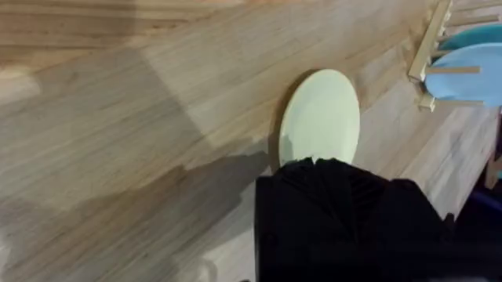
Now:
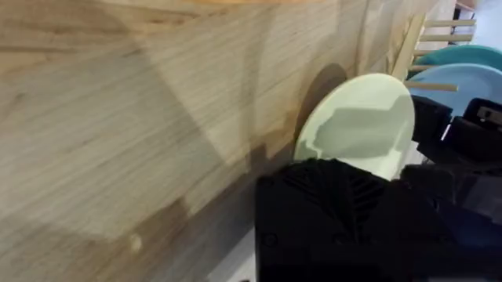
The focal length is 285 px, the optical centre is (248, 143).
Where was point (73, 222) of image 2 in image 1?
[107, 154]
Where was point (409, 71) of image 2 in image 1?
[432, 57]
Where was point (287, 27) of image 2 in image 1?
[270, 24]
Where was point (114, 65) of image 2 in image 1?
[129, 56]
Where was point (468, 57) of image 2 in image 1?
[493, 37]
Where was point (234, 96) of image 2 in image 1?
[223, 78]
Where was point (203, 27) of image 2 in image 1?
[192, 28]
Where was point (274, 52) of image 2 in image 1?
[259, 45]
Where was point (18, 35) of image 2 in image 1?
[74, 40]
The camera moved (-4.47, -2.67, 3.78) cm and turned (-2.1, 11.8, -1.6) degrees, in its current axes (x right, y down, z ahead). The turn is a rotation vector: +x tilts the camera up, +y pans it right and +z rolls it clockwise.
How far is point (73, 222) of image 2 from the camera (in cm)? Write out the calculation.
In image 1: (107, 154)
Lens distortion: small
With the camera's turn undone = (107, 154) rotated by (2.1, -11.8, 1.6) degrees = (24, 139)
Parallax in y = 139 - 222 = -83 px
Pixels from centre = 139 - 143 = -4 px
Depth = (focal length * move down - pixels from centre * move ahead) / parallax = (285 * (-2.67) - (-4) * 3.78) / (-83) = (-760.95 - (-15.12)) / (-83) = -745.83 / (-83) = 9.0 cm
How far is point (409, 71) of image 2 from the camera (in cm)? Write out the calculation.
In image 1: (432, 57)
Lens distortion: small
With the camera's turn undone = (432, 57) rotated by (2.1, -11.8, 1.6) degrees = (361, 59)
Parallax in x = 361 - 409 = -48 px
Pixels from centre = 361 - 248 = 113 px
Depth = (focal length * move right - pixels from centre * move ahead) / parallax = (285 * (-4.47) - 113 * 3.78) / (-48) = (-1273.95 - 427.14) / (-48) = -1701.09 / (-48) = 35.4 cm
